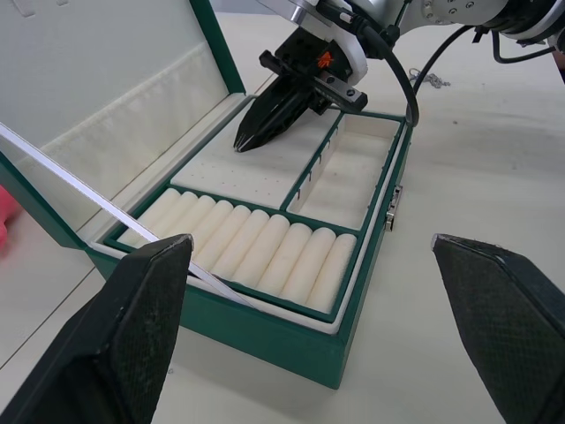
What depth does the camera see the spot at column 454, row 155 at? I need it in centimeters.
Maybe 35.1cm.
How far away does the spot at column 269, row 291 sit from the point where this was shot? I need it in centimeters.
The spot at column 269, row 291 sits about 18.6cm away.
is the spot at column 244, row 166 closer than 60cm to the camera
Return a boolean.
True
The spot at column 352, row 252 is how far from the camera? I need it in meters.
0.203m.
